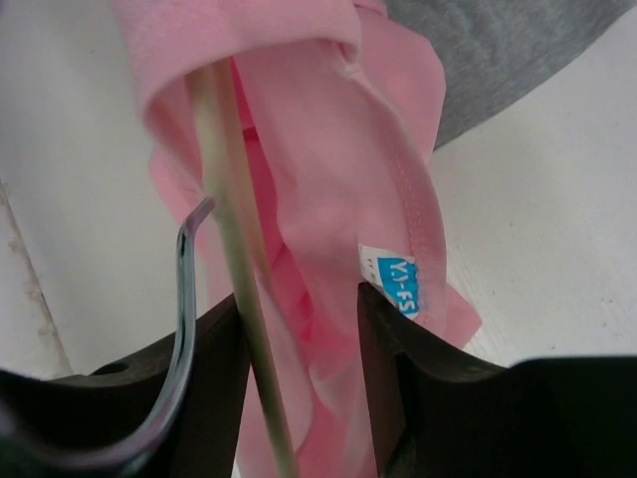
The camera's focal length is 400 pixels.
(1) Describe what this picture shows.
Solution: A close-up wrist or gripper camera view shows pink fabric with a small tag near two dark gripper fingers, with a curved metallic-looking piece and a pale strip in front and a grey item on a white surface behind.
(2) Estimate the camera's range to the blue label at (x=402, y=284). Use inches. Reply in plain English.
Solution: Approximately 5.3 inches.
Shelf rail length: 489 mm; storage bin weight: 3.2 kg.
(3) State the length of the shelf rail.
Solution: 489 mm
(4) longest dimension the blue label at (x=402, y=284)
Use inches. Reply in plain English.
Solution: That's around 1.0 inches.
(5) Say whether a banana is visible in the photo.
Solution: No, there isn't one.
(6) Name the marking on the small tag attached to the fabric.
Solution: White lettering on blue
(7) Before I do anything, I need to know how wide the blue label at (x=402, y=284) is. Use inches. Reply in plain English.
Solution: roughly 0.6 inches
